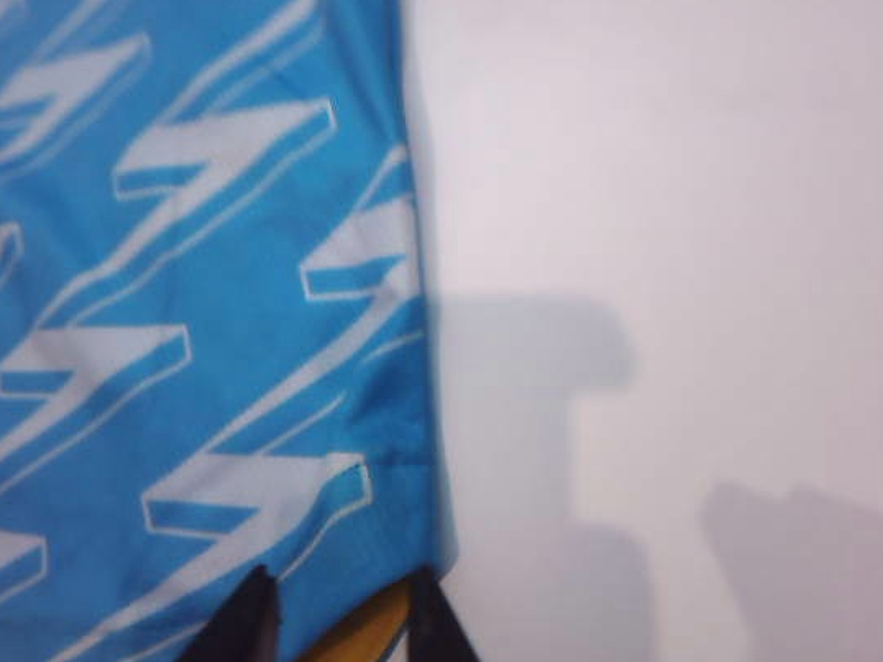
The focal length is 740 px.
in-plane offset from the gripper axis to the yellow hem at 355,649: 9mm to the left and 107mm down
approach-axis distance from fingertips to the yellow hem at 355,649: 64mm
